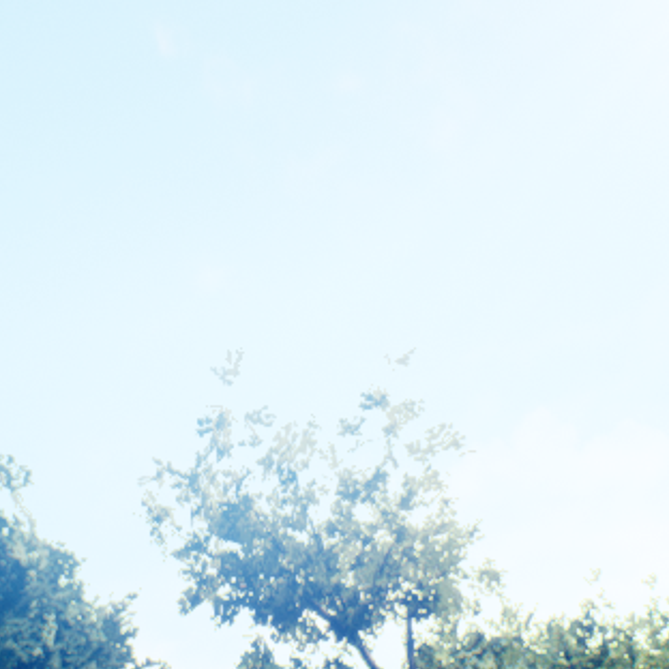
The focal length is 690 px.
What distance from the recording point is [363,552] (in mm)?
28571

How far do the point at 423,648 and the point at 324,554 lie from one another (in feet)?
20.7

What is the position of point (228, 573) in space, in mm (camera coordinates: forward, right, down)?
(30029, -4907, 10800)

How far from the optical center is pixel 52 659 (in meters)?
51.9

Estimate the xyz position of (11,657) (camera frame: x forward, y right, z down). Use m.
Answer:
(49.01, -24.35, 24.53)

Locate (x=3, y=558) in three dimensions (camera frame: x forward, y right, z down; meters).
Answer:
(51.46, -26.32, 18.09)

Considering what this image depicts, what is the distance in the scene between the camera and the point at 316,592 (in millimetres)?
26067

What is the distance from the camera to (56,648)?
172 feet

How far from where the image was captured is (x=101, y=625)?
2478 inches

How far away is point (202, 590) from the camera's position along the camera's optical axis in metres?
33.3

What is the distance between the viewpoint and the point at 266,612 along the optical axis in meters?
29.2

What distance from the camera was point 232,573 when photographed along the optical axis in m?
28.4

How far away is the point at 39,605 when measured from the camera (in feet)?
169
